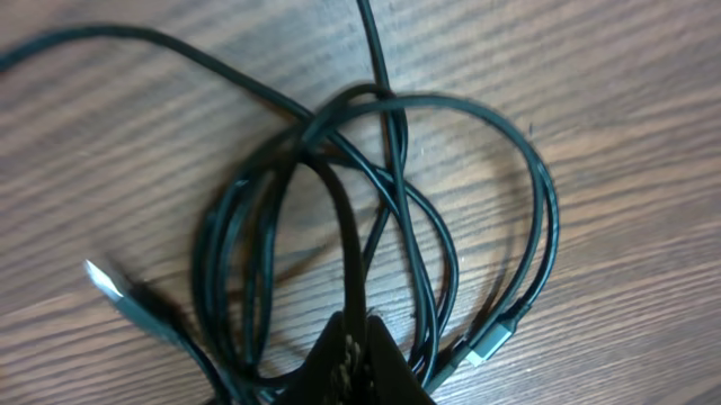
1. Which object lies further away from the lens, the surface at (634, 132) or the surface at (239, 54)? Tell me briefly.
I think the surface at (634, 132).
2. The surface at (665, 181) and the surface at (219, 156): which is further from the camera? Tell me briefly.
Probably the surface at (665, 181).
3. What's the distance between the surface at (159, 100) and the surface at (219, 156) in inches? Tell me briefly.
~1.3 inches
